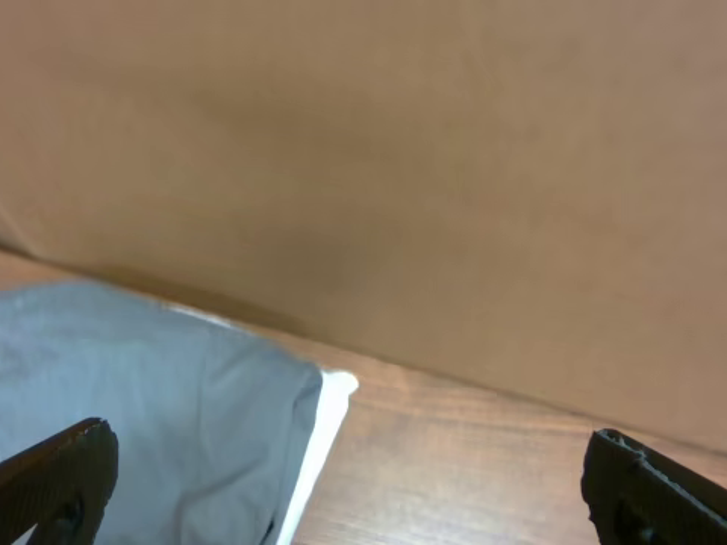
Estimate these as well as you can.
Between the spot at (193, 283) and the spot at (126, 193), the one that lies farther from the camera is the spot at (193, 283).
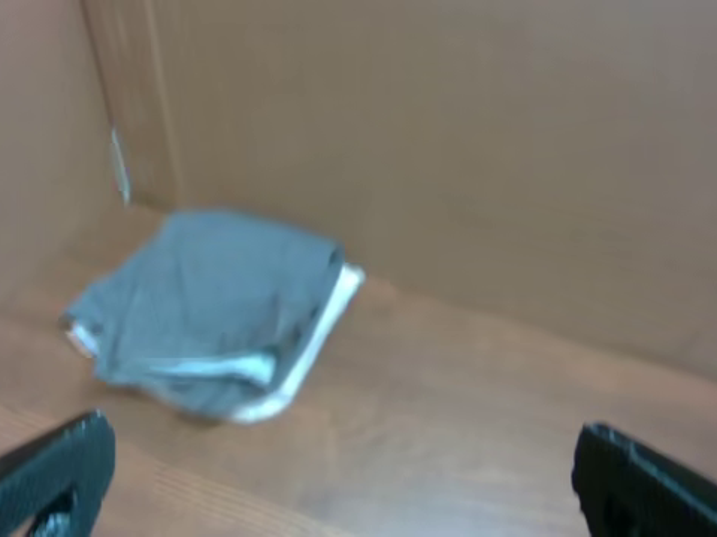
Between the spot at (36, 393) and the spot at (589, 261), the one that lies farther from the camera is the spot at (589, 261).
